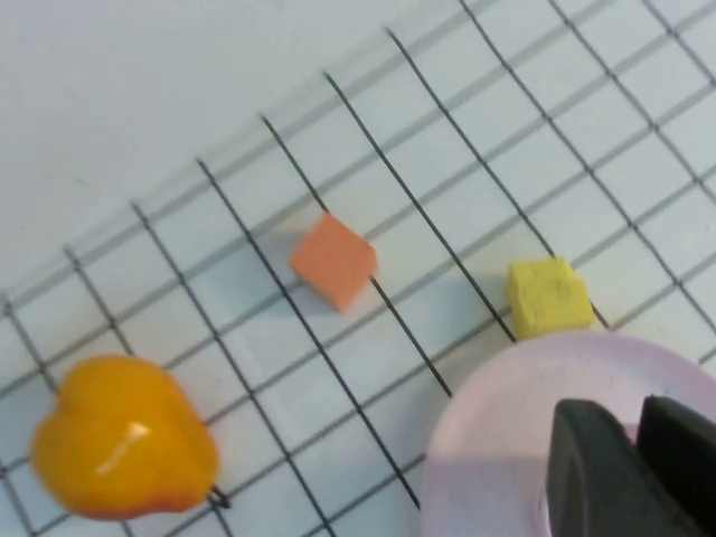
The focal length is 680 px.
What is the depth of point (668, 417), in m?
0.104
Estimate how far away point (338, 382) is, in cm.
41.8
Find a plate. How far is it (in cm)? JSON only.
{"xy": [486, 461], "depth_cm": 38.6}
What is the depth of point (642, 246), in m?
0.429
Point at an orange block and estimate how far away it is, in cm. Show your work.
Location: (333, 260)
Edges: (305, 237), (363, 284)
Size in the image = √((363 − 305)² + (284 − 237)²) = 75 px
Actual size ≈ 4.5 cm
Distance from the camera = focal length × actual size / size in the image = 680 × 4.5 / 75 = 40.8 cm
